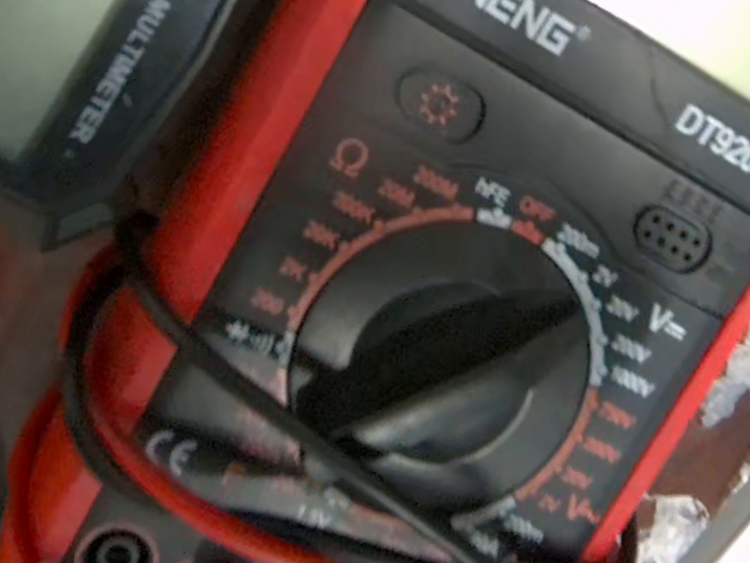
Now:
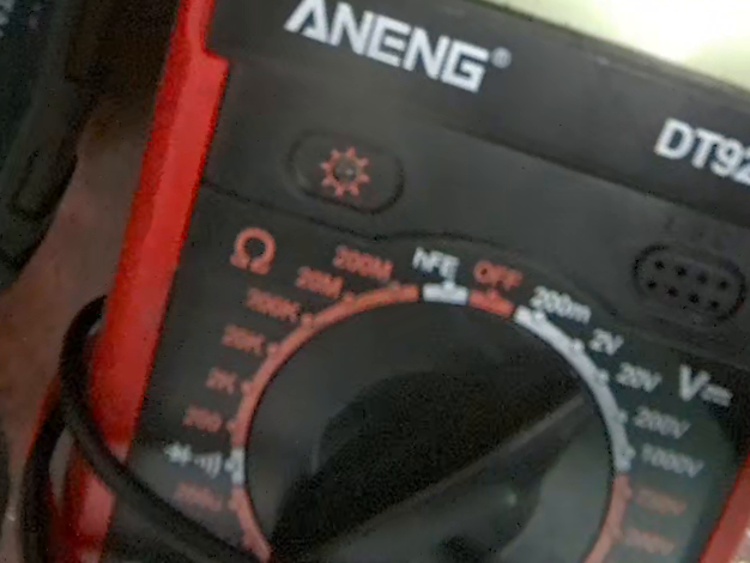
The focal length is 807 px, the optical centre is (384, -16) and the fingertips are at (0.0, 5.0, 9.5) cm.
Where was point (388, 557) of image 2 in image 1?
[394, 443]
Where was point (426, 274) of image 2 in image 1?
[482, 199]
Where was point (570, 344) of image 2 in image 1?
[579, 274]
